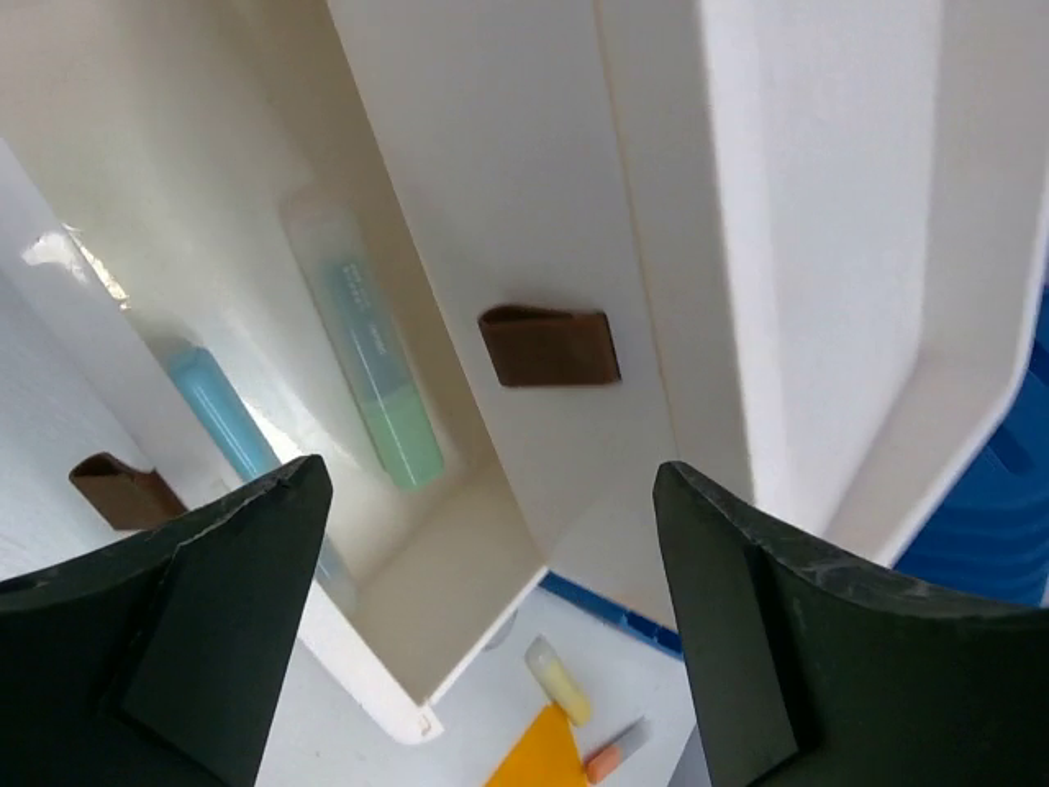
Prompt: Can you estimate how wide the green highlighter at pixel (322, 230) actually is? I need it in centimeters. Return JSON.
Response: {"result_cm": 2.5}

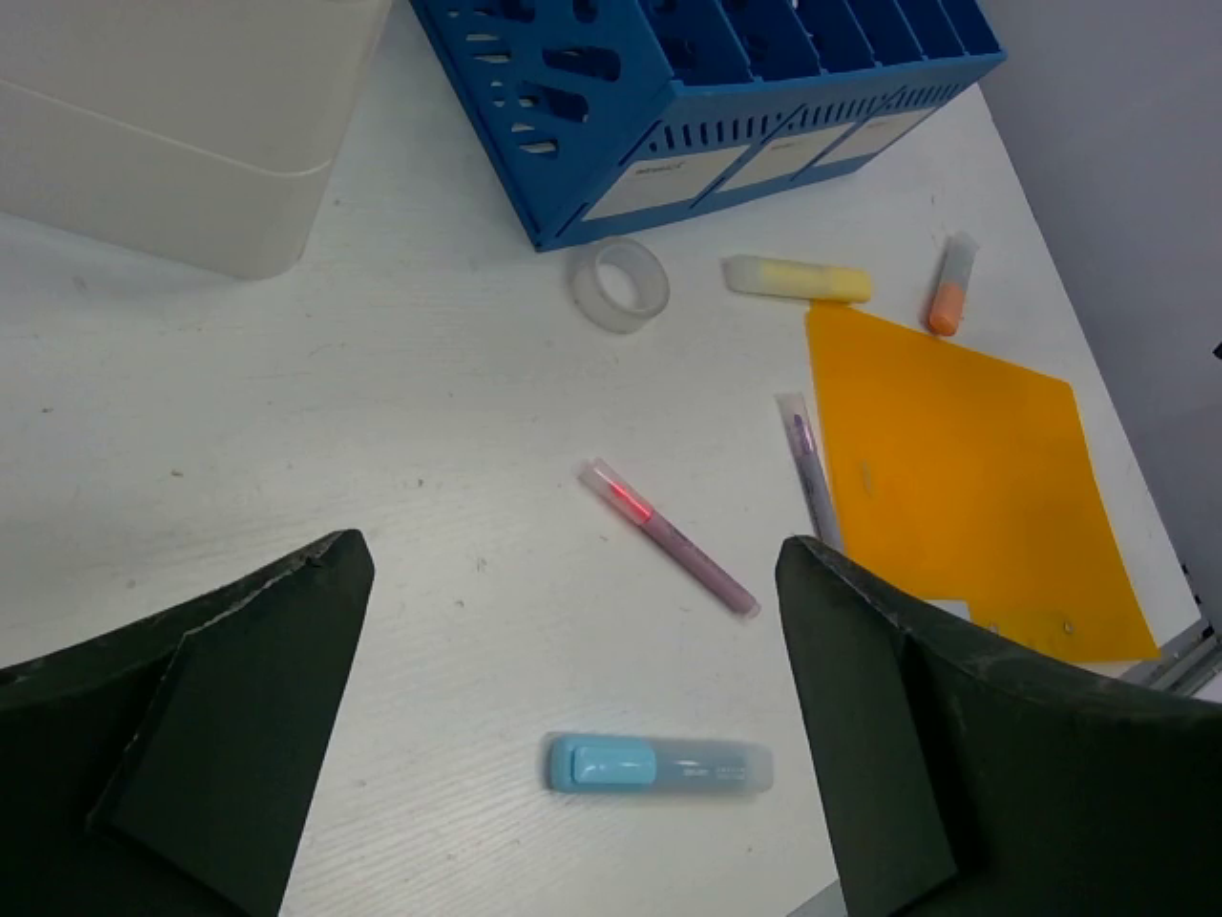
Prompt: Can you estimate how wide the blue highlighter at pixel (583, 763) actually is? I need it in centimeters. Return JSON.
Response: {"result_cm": 2.3}

